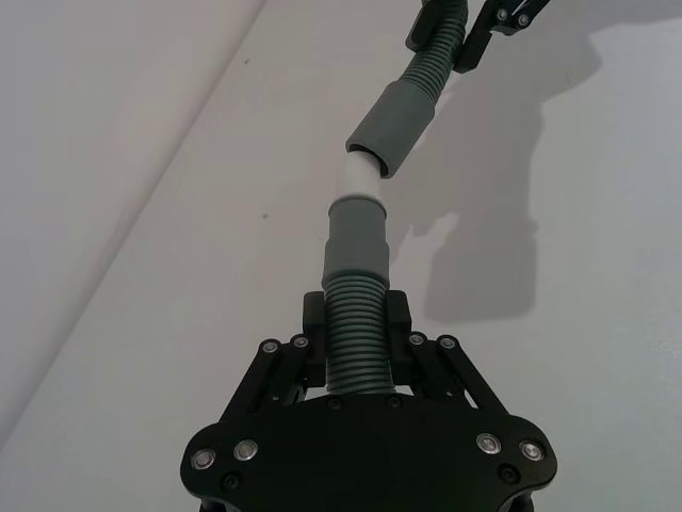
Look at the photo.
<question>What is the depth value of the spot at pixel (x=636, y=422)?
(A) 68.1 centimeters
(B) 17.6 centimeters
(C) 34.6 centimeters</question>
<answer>(B) 17.6 centimeters</answer>
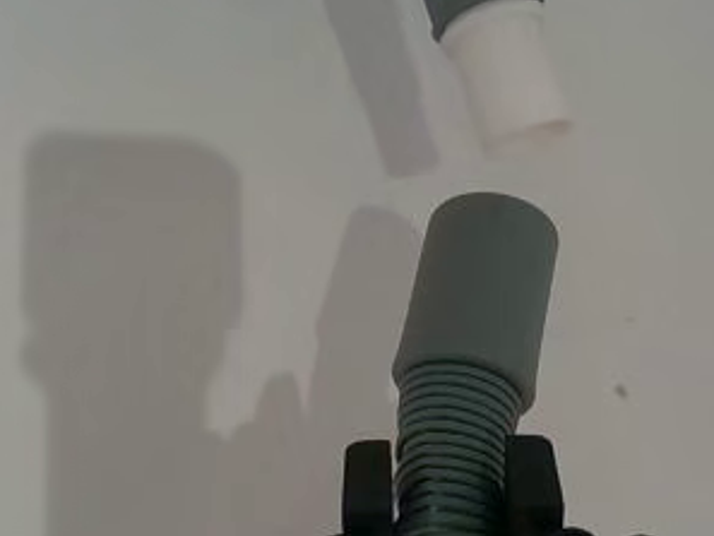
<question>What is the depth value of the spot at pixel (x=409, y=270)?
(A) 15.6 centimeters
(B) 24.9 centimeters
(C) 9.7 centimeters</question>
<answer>(B) 24.9 centimeters</answer>
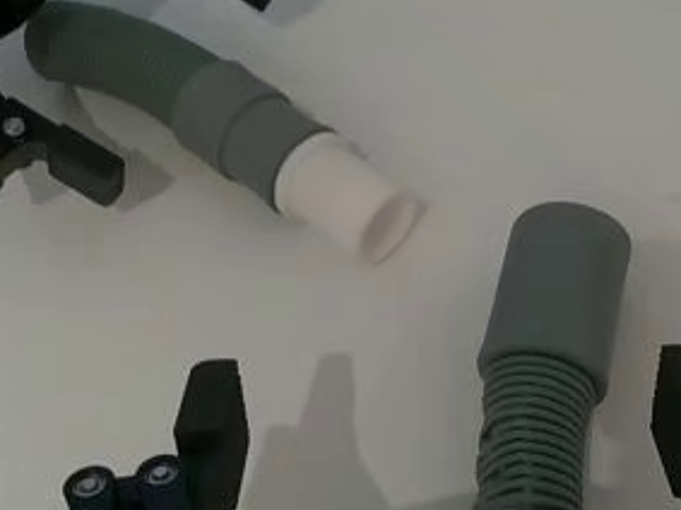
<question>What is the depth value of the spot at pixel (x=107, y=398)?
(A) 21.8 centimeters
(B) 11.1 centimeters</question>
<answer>(A) 21.8 centimeters</answer>
